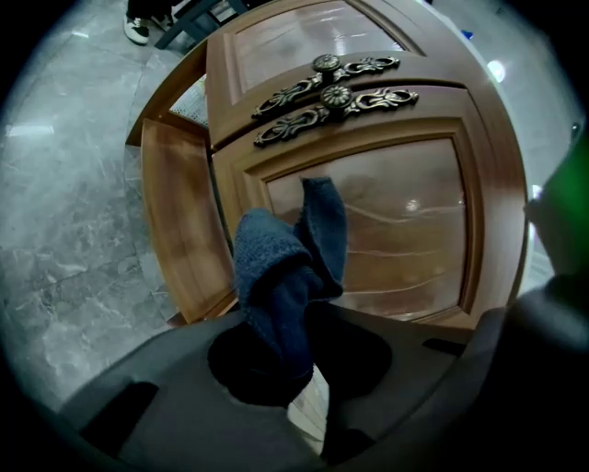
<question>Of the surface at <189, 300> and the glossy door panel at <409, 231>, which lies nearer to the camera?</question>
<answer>glossy door panel at <409, 231></answer>
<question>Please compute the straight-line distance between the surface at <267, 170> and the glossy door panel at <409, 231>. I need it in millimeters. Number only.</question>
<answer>130</answer>
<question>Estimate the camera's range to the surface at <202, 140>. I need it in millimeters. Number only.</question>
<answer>383</answer>
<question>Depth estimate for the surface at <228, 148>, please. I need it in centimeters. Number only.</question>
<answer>11.7</answer>
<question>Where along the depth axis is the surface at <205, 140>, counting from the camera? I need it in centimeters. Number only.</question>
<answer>39.5</answer>
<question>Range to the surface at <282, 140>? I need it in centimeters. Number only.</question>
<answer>10.1</answer>
